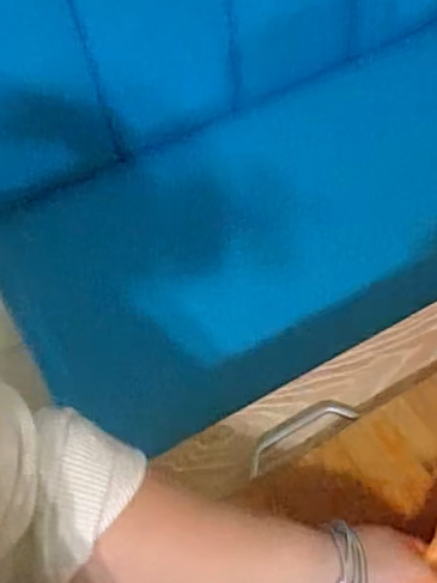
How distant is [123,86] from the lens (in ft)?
3.903

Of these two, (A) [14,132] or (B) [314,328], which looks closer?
(B) [314,328]

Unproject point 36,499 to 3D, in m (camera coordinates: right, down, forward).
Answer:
(-0.084, 0.097, 0.330)

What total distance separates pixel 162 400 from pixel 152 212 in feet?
1.057

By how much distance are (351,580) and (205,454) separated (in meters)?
0.225

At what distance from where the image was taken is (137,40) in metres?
1.174

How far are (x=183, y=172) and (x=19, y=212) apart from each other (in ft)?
0.876

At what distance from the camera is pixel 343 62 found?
126.9 centimetres

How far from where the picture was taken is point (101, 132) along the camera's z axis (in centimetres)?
119.7

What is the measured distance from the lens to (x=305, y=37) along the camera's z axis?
123.3 cm

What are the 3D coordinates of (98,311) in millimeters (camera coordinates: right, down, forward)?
(-174, 34, 1080)

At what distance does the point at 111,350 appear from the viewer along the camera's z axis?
41.45 inches

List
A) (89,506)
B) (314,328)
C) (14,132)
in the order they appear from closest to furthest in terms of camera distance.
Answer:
(89,506) < (314,328) < (14,132)

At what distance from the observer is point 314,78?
1260 millimetres

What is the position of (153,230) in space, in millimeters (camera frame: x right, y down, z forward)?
(-101, -93, 1186)

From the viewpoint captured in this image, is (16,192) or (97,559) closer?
(97,559)

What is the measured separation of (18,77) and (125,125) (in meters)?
0.167

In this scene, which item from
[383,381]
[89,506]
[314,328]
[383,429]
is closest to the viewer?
[89,506]

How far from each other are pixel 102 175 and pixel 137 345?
12.24 inches

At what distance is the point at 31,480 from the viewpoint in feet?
1.058

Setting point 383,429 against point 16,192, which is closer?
point 383,429

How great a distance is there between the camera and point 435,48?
4.280ft

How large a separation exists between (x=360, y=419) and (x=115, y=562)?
274 millimetres
